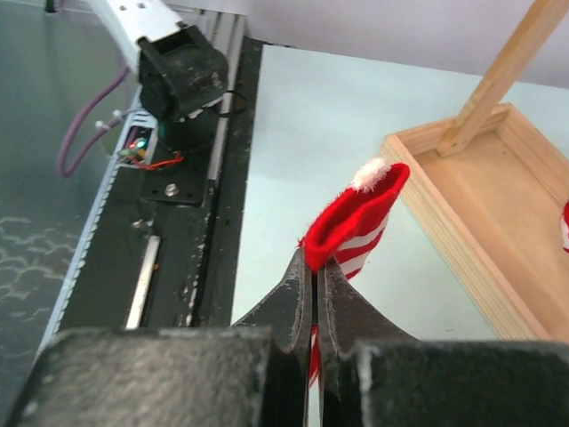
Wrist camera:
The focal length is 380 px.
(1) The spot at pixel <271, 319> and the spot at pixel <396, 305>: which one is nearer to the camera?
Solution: the spot at pixel <271, 319>
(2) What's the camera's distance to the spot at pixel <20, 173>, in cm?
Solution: around 46.6cm
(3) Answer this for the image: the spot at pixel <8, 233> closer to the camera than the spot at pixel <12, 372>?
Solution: no
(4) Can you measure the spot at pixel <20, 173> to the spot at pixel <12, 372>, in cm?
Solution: around 22.5cm
